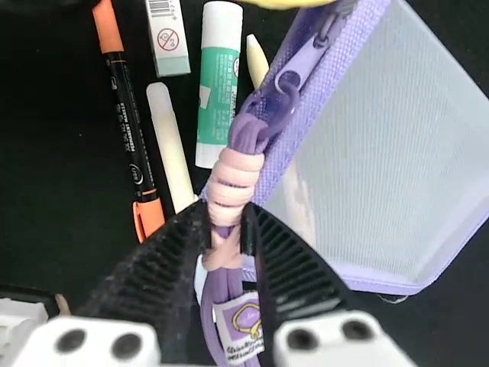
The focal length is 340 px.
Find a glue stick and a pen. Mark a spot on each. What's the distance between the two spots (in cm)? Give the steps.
Glue stick: pixel (223, 15), depth ~ 17.9 cm
Pen: pixel (255, 55), depth ~ 19.1 cm
Gap across the image ~ 2.3 cm
Depth gap = 19.1 - 17.9 = 1.2 cm
Straight-line distance = sqrt(gap across the image**2 + depth gap**2) = sqrt(2.3**2 + 1.2**2) = 2.6 cm
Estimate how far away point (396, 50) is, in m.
0.230
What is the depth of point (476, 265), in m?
0.283
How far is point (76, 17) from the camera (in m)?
0.166
